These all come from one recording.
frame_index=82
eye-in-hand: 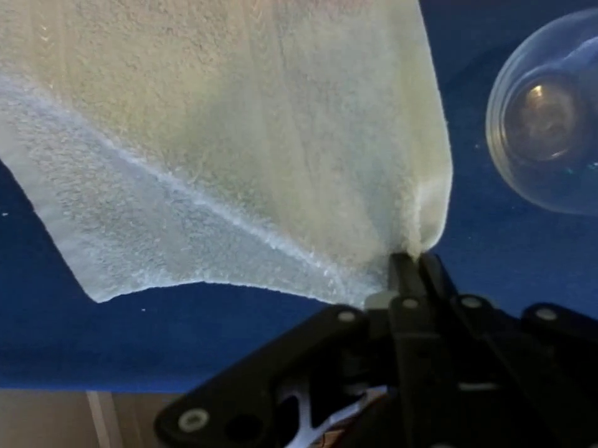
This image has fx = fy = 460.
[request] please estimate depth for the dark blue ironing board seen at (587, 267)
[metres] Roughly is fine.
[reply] around 0.26 meters
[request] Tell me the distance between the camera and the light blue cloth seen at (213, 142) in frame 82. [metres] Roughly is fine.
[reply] around 0.22 meters
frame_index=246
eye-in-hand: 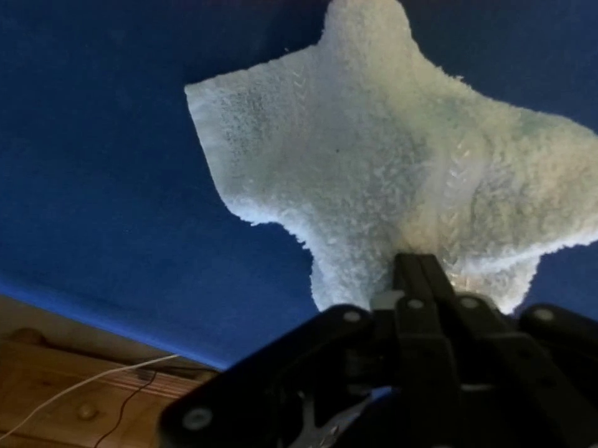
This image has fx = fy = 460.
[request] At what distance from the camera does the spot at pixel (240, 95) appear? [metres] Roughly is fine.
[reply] around 0.23 meters
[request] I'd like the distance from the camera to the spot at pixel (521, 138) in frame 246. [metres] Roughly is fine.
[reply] around 0.15 meters
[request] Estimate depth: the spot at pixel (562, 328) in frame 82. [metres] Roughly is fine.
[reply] around 0.11 meters
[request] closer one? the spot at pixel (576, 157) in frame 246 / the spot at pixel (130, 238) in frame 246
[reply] the spot at pixel (576, 157) in frame 246
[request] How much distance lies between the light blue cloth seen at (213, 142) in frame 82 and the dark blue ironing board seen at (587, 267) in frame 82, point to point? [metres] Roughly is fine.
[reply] around 0.22 meters
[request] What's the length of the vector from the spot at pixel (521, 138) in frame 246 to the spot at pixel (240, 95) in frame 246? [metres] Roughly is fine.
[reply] around 0.13 meters
